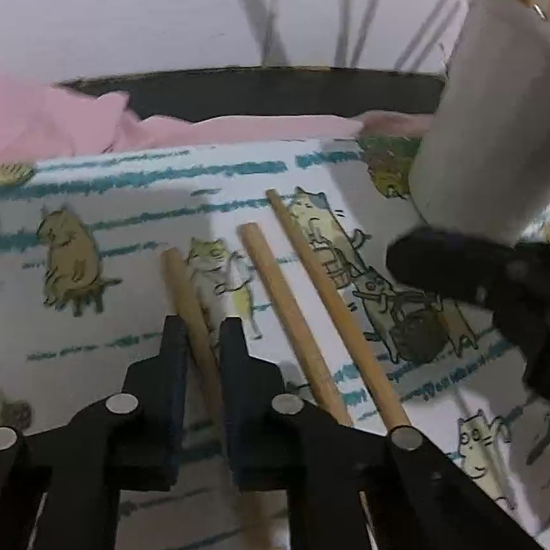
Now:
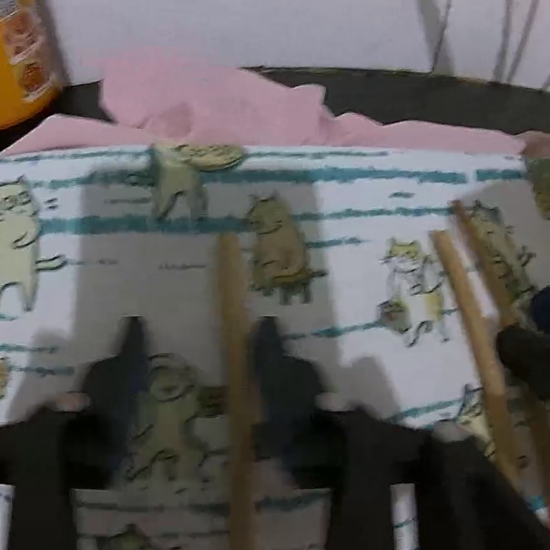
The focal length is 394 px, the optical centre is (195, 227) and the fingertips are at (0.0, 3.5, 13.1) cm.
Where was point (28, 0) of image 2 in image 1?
out of view
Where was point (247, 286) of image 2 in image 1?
[41, 301]
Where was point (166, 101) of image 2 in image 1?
out of view
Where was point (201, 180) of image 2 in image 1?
out of view
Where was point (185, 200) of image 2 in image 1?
out of view
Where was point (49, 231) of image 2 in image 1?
out of view
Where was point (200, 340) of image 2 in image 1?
[0, 357]
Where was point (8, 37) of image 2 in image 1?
out of view
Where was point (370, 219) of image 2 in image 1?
[170, 220]
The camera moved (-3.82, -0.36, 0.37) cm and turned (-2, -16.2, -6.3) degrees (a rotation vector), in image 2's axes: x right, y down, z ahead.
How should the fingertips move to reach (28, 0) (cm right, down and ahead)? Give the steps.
Same point in image 1: out of view, so can't triangulate
Estimated depth ≈ 16.2 cm
Right of the camera ≈ -8.5 cm
Down from the camera ≈ -11.5 cm
From the fingertips = (right, down, depth) - fingertips = (-8.5, -11.5, 16.2) - (0.0, 3.5, 13.1) = (-8.5, -15.0, 3.1) cm
Between the fingers? no
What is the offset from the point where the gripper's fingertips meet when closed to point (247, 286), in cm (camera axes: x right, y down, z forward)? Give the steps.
Same point in image 1: (41, 301)
Lens distortion: too large to triangulate
Estimated depth ≈ 14.1 cm
Right of the camera = (x - centre x) · depth / focal length = (247 - 195) · 14.1 / 394 = 1.9 cm
Down from the camera = (y - centre y) · depth / focal length = (286 - 227) · 14.1 / 394 = 2.1 cm
From the fingertips = (right, down, depth) - fingertips = (1.9, 2.1, 14.1) - (0.0, 3.5, 13.1) = (1.9, -1.4, 1.0) cm
Between the fingers? maybe
